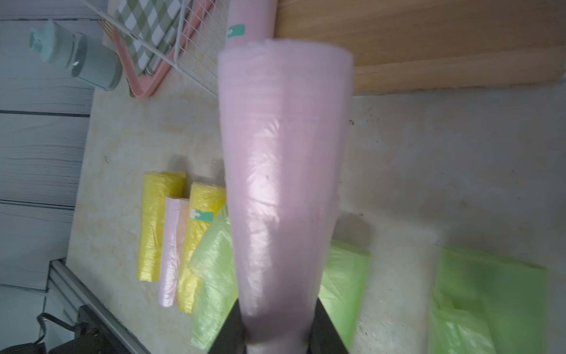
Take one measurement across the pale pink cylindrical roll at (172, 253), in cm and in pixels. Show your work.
Physical size ~ 12.5 cm
Endpoints: (168, 306), (178, 198)
Size in the image = sqrt((178 - 168)**2 + (306 - 198)**2) = 108 px
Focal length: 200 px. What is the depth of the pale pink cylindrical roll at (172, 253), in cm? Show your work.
Distance = focal length * physical size / size in the image = 200 * 12.5 / 108 = 23.1 cm
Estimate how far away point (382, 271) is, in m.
0.176
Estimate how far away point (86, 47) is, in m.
0.353
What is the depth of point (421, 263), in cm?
16.3
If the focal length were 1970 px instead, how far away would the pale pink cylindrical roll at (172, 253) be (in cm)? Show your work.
Distance = focal length * physical size / size in the image = 1970 * 12.5 / 108 = 228.0 cm
